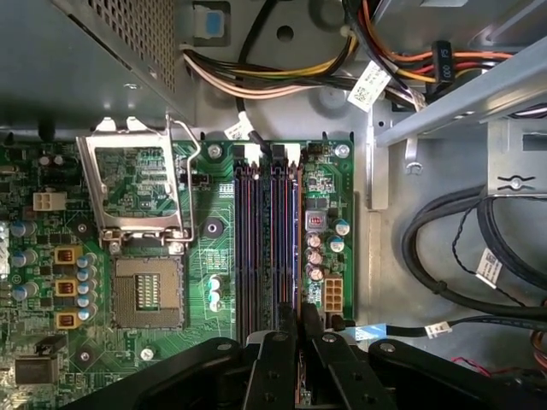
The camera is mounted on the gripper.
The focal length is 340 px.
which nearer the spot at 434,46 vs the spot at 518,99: the spot at 518,99
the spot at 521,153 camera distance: 150 millimeters
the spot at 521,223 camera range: 204 millimeters
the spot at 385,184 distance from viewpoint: 197 millimeters
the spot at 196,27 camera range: 196 millimeters
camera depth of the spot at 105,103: 145 millimeters
